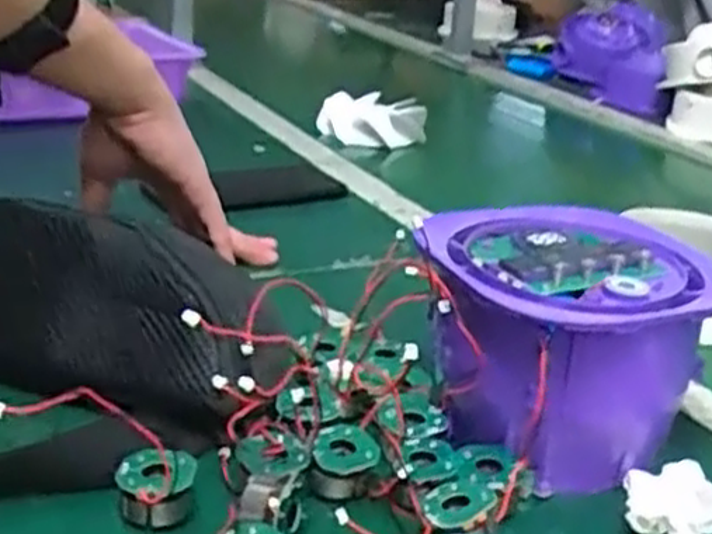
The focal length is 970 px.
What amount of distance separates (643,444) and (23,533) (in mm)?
275

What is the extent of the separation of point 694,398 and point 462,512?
7.26 inches

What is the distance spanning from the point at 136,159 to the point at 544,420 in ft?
1.148

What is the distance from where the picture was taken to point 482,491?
1.323 feet

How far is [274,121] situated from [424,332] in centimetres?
63.8

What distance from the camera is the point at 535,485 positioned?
43.4cm

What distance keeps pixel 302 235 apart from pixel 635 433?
16.50 inches

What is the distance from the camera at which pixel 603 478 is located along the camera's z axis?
1.453 ft

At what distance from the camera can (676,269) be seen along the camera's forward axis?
45.3 centimetres

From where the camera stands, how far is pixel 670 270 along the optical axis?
451 mm

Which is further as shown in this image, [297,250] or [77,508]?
[297,250]

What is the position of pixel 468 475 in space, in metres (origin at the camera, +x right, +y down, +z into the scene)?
(0.048, 0.089, 0.411)

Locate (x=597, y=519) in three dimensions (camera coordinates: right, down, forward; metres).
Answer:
(0.108, 0.112, 0.427)

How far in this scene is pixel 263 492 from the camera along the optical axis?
0.384 meters

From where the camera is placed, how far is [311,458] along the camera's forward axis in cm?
42.1

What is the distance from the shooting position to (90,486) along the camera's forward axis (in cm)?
42.6

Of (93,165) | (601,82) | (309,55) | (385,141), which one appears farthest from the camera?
(309,55)

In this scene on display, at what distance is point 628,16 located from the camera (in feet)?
4.363

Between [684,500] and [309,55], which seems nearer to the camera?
[684,500]

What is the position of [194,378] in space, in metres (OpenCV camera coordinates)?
(-0.077, 0.053, 0.465)

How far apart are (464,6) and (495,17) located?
0.283ft

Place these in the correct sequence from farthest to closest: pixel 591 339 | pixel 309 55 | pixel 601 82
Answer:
1. pixel 309 55
2. pixel 601 82
3. pixel 591 339

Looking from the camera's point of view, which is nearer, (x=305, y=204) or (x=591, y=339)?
(x=591, y=339)
